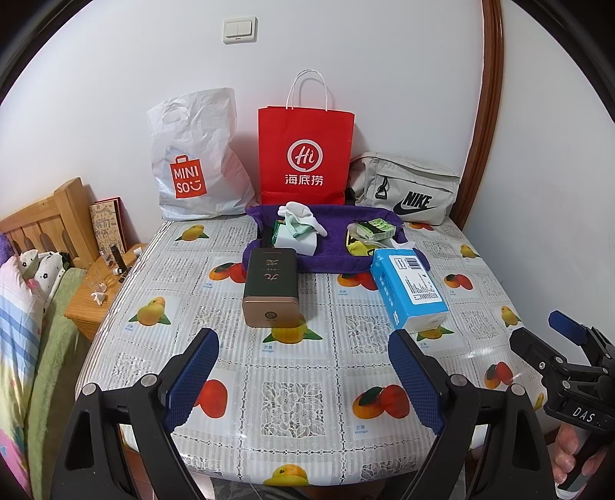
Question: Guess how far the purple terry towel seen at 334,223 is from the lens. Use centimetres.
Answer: 58.6 centimeters

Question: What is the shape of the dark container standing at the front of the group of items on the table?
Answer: It is a rectangular box shape with rounded edges.

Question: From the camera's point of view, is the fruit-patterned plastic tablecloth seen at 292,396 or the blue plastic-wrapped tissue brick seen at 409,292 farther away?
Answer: the blue plastic-wrapped tissue brick

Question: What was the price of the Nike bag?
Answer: The photo cannot tell.

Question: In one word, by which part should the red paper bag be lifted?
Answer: Handles

